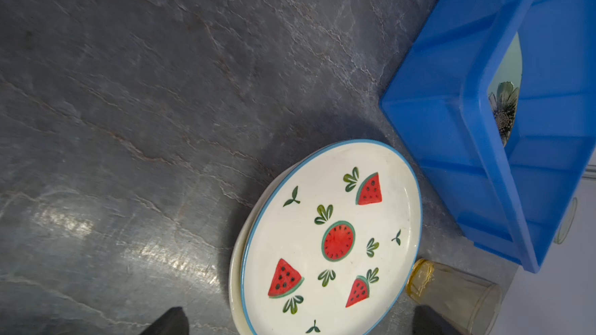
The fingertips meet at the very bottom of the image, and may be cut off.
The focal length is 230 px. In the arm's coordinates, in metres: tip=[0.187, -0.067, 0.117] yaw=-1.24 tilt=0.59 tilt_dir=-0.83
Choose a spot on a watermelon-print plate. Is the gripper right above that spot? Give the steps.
Watermelon-print plate: pixel (330, 252)
Spot straight below the gripper: (220, 228)
Gap right in the picture ≈ 0.099 m
Gap up in the picture ≈ -0.038 m
Picture right, in the arm's axes = (cos(yaw), sin(yaw)) = (cos(-1.24), sin(-1.24)) = (0.325, -0.946)
Picture up, in the arm's axes = (-sin(yaw), cos(yaw)) = (0.946, 0.325)
Move = gap right · picture right + gap up · picture up = 0.099 · (0.325, -0.946) + (-0.038) · (0.946, 0.325) = (-0.004, -0.106) m
New position = tip + move = (0.187, -0.067) + (-0.004, -0.106) = (0.183, -0.173) m
Length of the move = √((-0.004)² + (-0.106)²) = 0.106 m
Lined up (within 0.02 m)? 0.106 ≥ 0.02, so no
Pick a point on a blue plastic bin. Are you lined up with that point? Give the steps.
Blue plastic bin: pixel (505, 191)
Spot straight below the gripper: (220, 228)
Gap right in the picture ≈ 0.241 m
Gap up in the picture ≈ 0.021 m
Picture right, in the arm's axes = (cos(yaw), sin(yaw)) = (cos(-1.24), sin(-1.24)) = (0.325, -0.946)
Picture up, in the arm's axes = (-sin(yaw), cos(yaw)) = (0.946, 0.325)
Move = gap right · picture right + gap up · picture up = 0.241 · (0.325, -0.946) + 0.021 · (0.946, 0.325) = (0.098, -0.221) m
New position = tip + move = (0.187, -0.067) + (0.098, -0.221) = (0.285, -0.288) m
Length of the move = √(0.098² + (-0.221)²) = 0.242 m
Lined up (within 0.02 m)? 0.242 ≥ 0.02, so no
